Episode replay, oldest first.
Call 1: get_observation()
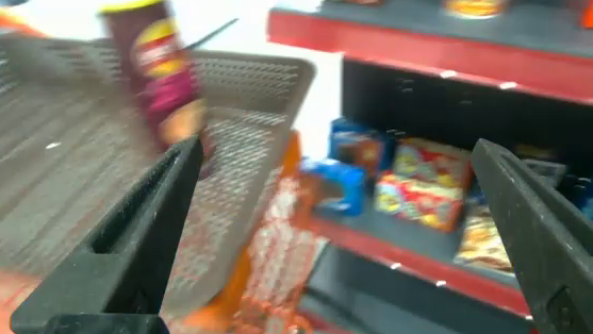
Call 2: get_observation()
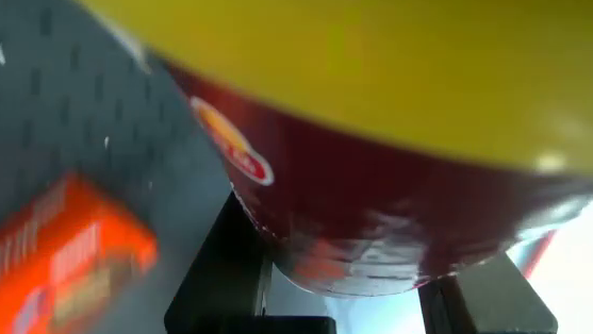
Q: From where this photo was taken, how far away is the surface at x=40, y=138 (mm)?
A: 224
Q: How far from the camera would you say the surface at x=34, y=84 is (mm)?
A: 201
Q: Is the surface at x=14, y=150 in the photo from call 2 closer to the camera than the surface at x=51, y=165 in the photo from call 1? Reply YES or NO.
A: YES
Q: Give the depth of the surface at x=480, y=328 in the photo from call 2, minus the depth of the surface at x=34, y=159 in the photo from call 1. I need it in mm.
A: -387
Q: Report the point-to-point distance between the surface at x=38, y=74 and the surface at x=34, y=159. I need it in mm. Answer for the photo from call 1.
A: 185
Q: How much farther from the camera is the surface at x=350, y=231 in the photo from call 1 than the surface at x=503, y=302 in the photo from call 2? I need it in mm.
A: 635
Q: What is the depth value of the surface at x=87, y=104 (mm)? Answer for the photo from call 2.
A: 235
